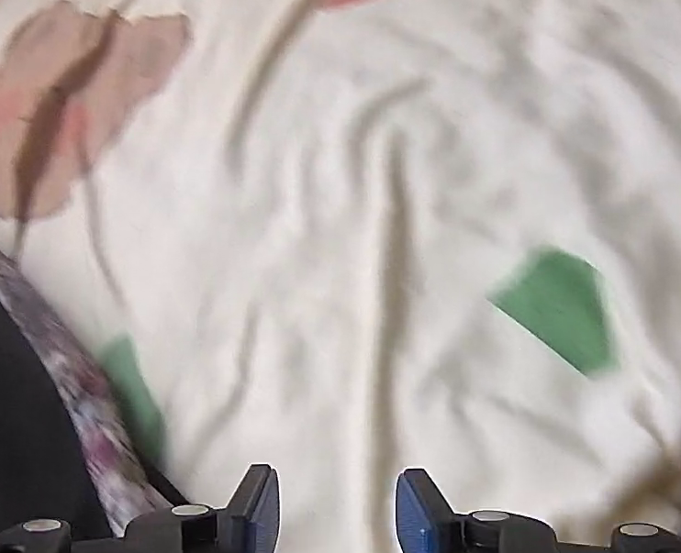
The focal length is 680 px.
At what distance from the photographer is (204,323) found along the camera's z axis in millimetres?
323

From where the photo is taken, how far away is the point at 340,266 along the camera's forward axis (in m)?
0.311

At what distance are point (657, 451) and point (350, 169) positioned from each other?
0.193 metres

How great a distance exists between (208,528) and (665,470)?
0.188 metres

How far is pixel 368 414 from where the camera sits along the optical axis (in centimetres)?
27.3

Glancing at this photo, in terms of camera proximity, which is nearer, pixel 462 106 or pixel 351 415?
pixel 351 415

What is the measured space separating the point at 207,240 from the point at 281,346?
0.249 ft

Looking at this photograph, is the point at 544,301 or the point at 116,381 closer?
the point at 544,301

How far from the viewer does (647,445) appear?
8.89 inches

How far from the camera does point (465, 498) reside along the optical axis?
24.6 centimetres

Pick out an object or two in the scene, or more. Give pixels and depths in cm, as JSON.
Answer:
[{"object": "cream sheet", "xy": [401, 140], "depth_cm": 32.9}]

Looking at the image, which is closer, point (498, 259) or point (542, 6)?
point (498, 259)

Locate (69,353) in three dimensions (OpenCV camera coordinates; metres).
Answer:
(-0.135, 0.037, 0.319)

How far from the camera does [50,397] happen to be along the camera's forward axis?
0.305 meters

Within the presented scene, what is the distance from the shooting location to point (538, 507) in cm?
23.4

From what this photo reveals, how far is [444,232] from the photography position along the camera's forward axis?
0.987 feet

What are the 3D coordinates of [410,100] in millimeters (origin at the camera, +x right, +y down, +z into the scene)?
(35, -90, 338)

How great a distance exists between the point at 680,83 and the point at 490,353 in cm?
15.9
